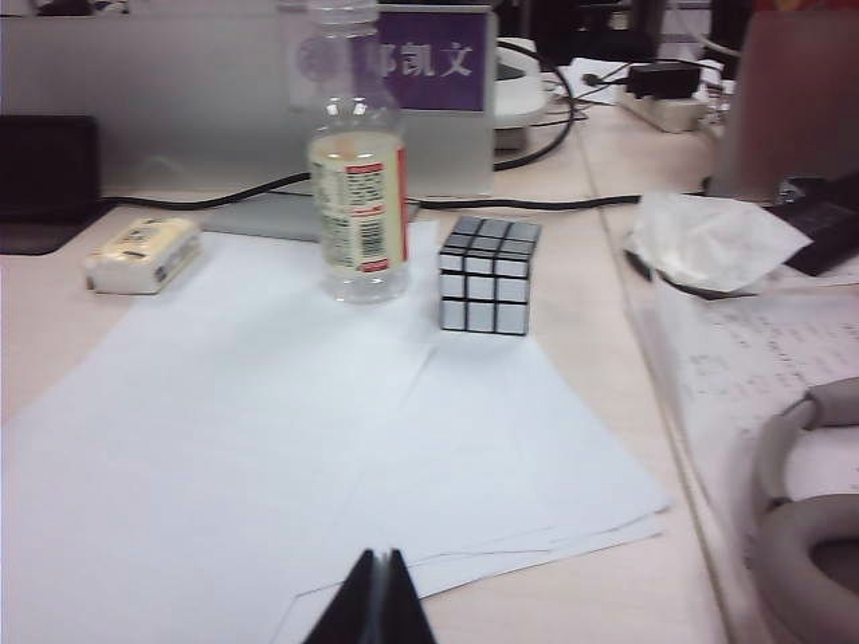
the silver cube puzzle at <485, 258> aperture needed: 0.056 metres
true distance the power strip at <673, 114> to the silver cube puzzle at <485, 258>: 0.512 metres
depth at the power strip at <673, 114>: 0.761 metres
